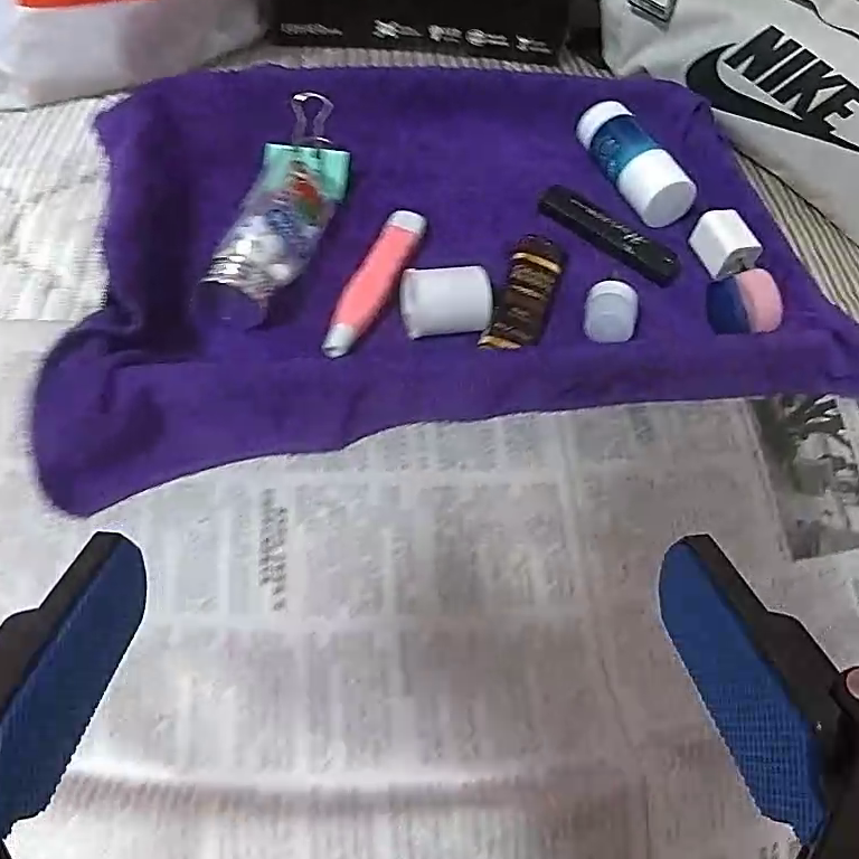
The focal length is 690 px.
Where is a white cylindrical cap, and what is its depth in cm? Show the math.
Location: (442, 300)
Opposite edges: (400, 305), (492, 299)
Apparent size = √((492 - 400)² + (305 - 299)²) = 92 px
Actual size ≈ 3.8 cm
Depth = focal length · actual size / apparent size = 690 · 3.8 / 92 = 28.5 cm
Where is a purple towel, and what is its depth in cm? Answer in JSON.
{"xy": [143, 396], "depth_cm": 23.6}
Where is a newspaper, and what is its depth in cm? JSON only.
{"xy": [404, 765], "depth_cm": 19.5}
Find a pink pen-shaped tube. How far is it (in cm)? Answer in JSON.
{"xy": [373, 285], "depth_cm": 29.9}
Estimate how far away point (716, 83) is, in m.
0.394
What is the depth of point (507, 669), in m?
0.220
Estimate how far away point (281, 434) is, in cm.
25.8
